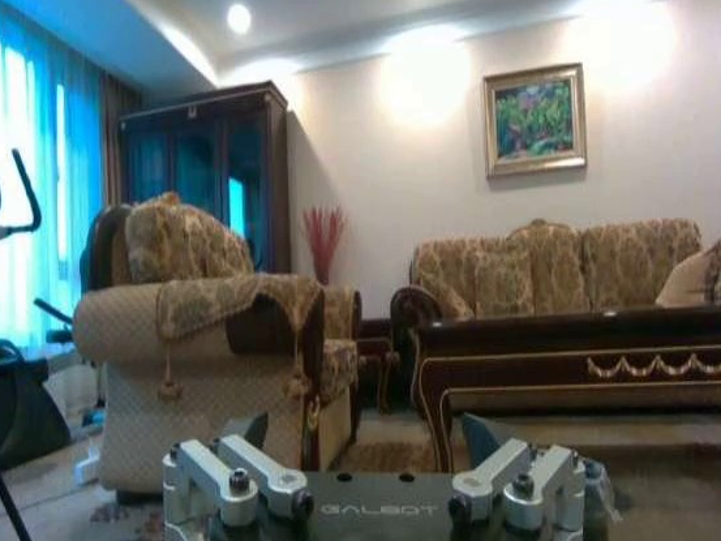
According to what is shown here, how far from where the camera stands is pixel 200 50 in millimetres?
3838

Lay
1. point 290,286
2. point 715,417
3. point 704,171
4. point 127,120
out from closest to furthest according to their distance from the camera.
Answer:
point 290,286 → point 715,417 → point 704,171 → point 127,120

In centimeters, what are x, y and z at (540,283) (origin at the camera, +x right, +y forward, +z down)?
(134.3, 320.7, 7.1)

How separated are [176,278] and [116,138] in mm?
2759

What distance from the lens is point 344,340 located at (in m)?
2.107

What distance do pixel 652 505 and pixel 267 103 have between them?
3281mm

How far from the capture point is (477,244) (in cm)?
333.4

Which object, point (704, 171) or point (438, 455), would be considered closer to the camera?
point (438, 455)

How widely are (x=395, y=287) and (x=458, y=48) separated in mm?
1651

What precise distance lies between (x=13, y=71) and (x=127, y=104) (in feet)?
3.288

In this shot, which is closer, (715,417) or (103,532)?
(103,532)

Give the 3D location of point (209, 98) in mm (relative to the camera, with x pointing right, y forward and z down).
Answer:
(-1323, 3648, -1129)

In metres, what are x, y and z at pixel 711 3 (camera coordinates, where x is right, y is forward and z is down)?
(2.685, 3.370, -1.534)

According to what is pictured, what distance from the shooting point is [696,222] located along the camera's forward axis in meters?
3.300

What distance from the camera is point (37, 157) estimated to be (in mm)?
3259

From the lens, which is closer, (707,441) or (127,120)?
(707,441)

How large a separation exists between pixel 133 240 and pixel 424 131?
8.759 feet

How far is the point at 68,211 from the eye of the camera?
3520mm

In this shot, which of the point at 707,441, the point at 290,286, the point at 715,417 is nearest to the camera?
the point at 290,286

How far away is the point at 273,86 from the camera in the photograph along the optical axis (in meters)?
3.655

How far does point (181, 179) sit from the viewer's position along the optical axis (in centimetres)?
375.7

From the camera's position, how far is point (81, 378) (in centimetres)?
298.8

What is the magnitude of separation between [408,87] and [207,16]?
180.5cm
